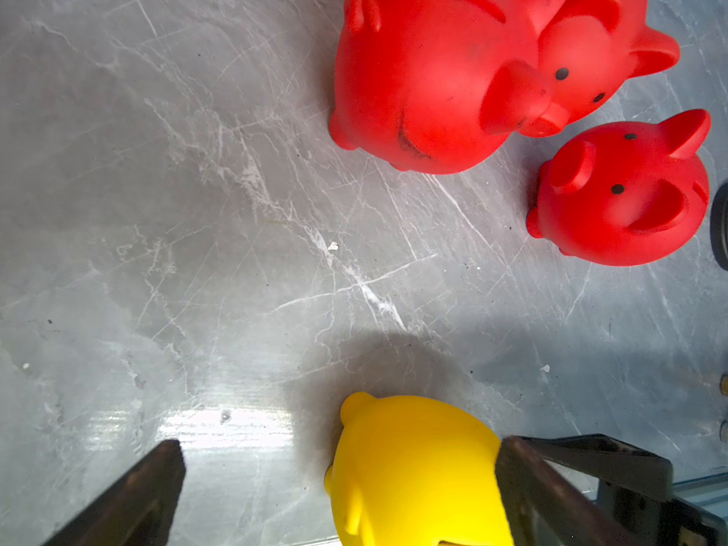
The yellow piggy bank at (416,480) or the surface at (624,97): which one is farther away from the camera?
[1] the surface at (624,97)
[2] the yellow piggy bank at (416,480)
[1]
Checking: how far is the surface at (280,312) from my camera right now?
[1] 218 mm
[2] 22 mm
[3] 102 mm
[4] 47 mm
[1]
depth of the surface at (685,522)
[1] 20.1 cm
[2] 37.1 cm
[1]
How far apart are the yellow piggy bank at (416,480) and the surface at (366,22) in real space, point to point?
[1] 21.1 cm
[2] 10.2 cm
[1]
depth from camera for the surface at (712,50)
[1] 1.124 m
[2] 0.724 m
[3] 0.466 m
[3]
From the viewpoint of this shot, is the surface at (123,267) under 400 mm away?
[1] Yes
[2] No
[1]
